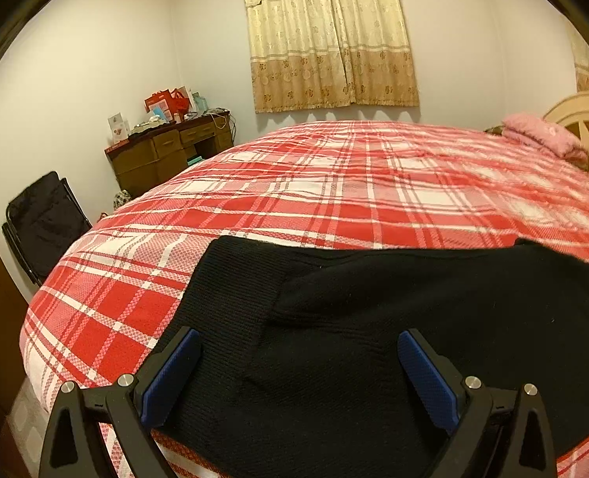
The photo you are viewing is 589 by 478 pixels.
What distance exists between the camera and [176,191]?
338 mm

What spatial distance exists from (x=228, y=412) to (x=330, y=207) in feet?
0.701

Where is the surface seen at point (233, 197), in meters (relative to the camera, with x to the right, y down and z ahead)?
(-0.075, -0.052, 0.291)

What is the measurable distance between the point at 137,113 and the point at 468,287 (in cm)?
252.8

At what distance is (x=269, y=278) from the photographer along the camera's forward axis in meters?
0.140

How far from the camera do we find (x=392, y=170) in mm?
363

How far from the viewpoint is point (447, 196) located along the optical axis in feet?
0.854

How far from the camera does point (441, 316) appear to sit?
10.9 cm

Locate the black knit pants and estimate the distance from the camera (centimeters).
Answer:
[335, 342], 10.7 centimeters

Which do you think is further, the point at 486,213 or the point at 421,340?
the point at 486,213

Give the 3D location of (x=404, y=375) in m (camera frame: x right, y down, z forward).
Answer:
(0.049, 0.060, 0.087)

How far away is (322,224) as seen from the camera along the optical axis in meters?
0.219

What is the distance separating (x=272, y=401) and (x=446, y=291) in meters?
0.113

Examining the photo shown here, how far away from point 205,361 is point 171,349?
2.3 cm

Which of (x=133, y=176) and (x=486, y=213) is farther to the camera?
(x=133, y=176)

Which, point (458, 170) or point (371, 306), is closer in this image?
point (371, 306)

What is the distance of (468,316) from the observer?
104 millimetres

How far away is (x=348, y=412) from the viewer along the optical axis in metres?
0.080

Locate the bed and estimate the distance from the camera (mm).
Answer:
(335, 178), 338 mm
